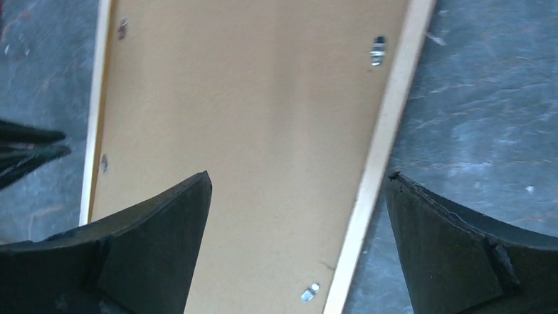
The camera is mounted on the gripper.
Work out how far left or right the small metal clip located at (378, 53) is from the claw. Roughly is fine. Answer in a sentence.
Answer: The side offset from the fingertips to the small metal clip located at (378, 53) works out to 6 cm right.
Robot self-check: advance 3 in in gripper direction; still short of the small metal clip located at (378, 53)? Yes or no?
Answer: yes
